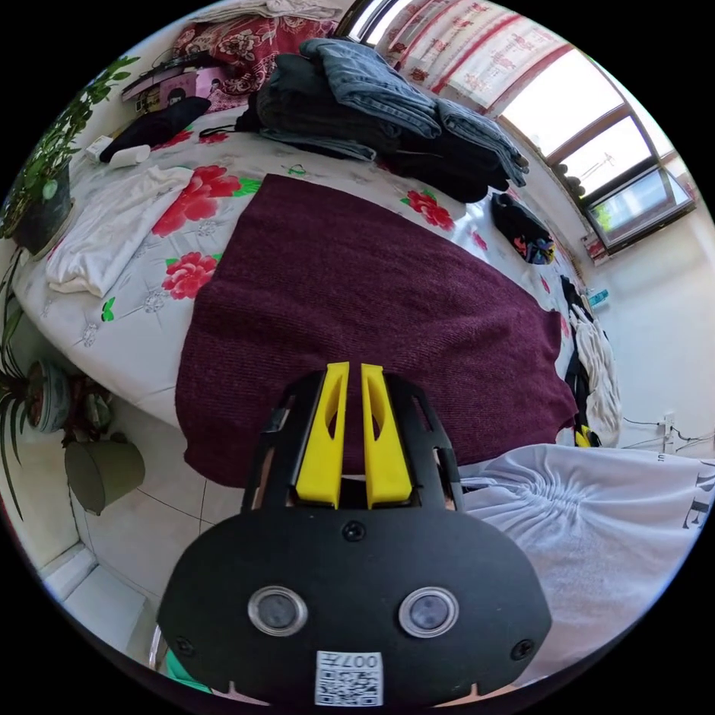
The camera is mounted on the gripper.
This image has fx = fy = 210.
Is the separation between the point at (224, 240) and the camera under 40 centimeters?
yes
